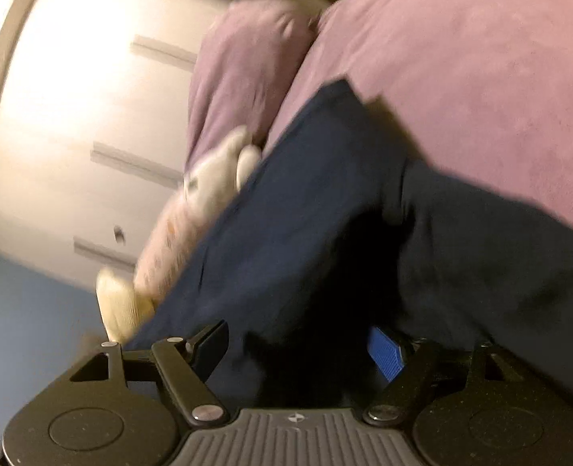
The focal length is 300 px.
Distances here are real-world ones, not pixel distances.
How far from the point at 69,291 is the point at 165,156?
4.976 feet

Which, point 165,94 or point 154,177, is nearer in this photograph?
point 165,94

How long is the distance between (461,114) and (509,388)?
16.6 centimetres

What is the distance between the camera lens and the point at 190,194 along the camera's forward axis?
0.605 m

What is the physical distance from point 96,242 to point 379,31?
2509 millimetres

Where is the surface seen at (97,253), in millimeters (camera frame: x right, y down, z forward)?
(-1598, 150, 2170)

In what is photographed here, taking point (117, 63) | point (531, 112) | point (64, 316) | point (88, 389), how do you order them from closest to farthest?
point (88, 389) < point (531, 112) < point (117, 63) < point (64, 316)

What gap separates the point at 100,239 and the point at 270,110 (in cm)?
213.6

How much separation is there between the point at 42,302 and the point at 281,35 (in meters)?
2.646

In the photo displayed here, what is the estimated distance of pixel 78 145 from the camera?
1.767m

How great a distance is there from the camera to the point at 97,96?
1.657 m

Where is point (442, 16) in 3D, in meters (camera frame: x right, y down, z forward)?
(0.138, -0.201, 0.191)

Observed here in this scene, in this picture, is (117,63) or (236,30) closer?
(236,30)

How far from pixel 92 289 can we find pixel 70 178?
1.050 m

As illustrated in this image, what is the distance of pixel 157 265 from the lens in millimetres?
660

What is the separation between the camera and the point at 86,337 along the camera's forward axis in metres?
1.645

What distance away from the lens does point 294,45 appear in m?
0.573

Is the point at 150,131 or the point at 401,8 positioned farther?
the point at 150,131

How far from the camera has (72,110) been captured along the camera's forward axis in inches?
64.66

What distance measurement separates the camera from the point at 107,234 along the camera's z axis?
6.954 feet

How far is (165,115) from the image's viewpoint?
184.7 cm

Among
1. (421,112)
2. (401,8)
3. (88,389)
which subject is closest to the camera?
(88,389)

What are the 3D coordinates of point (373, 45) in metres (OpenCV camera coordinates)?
(0.101, -0.228, 0.299)
